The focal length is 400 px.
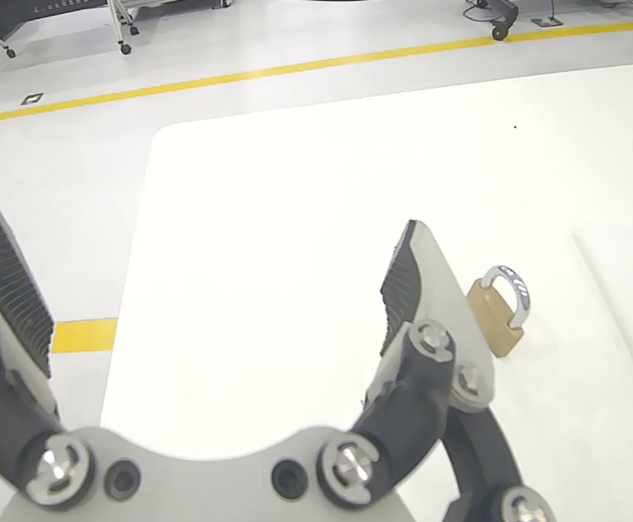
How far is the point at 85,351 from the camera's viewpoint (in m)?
1.025

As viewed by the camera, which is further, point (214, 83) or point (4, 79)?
point (4, 79)

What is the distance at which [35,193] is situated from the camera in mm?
1446

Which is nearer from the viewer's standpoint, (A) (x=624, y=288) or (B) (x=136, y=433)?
(B) (x=136, y=433)

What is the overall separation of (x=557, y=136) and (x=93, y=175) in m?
1.605

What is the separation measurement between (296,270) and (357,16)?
2608 mm

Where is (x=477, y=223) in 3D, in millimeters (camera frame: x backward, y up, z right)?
(-385, 34, 139)

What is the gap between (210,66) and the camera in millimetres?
2108

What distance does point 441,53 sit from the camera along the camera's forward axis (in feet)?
6.759

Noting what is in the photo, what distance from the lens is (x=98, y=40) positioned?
244.6cm

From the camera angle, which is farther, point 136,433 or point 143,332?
point 143,332

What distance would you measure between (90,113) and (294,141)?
1873 millimetres

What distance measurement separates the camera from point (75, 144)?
1.649 metres

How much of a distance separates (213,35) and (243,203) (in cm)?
252.2

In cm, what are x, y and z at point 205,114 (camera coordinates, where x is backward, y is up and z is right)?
(-179.1, 70.3, -51.7)

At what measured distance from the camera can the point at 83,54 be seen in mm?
2317

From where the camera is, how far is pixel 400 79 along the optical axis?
75.51 inches
